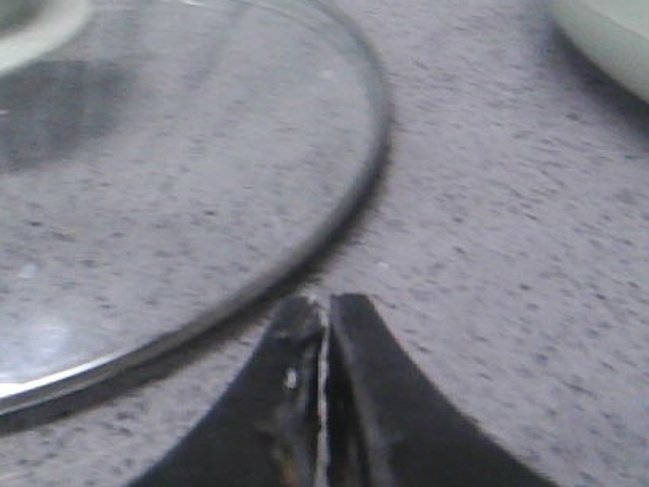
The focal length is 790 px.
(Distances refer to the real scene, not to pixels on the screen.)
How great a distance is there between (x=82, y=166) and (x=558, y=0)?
152mm

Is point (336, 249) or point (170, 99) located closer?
point (336, 249)

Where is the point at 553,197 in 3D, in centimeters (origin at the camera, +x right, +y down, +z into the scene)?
(6.2, -1.3, 21.3)

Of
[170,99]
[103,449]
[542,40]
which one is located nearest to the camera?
[103,449]

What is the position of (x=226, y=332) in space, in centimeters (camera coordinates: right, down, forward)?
(-2.2, 2.0, 18.2)

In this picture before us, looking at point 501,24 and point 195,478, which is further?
point 501,24

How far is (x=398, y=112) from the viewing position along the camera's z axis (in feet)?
0.818

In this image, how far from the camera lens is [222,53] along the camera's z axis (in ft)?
0.938

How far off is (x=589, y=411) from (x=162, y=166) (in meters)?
0.134

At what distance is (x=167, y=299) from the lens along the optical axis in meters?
0.191

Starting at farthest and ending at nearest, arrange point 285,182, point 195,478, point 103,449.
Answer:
point 285,182 > point 103,449 > point 195,478

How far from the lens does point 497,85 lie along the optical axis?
25.9 centimetres

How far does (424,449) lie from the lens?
7.2 cm

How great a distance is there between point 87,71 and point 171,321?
134mm

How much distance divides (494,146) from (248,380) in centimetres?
16.1

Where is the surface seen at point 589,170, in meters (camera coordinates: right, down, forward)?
(0.074, -0.021, 0.222)

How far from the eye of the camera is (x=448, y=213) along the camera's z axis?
0.210 m

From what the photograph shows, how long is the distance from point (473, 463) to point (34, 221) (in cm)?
17.3

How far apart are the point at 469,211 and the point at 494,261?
0.064 ft

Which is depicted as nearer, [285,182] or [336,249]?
[336,249]

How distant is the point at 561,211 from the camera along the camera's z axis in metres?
0.209

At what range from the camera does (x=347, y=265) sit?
0.197 m

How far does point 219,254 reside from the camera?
7.93 inches
